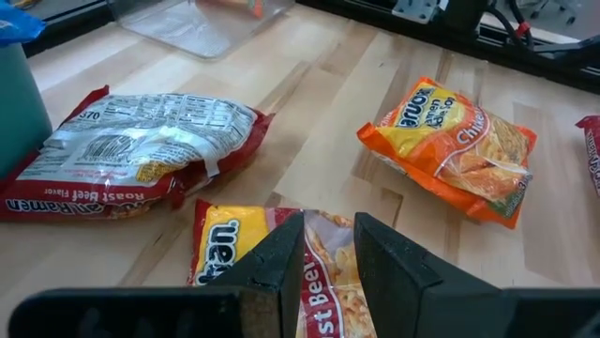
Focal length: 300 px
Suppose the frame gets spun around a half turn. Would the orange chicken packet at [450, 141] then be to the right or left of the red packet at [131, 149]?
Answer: Left.
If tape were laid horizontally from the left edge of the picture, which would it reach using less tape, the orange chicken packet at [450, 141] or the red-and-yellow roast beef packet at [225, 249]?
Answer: The red-and-yellow roast beef packet.
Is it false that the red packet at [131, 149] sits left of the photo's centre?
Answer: No.
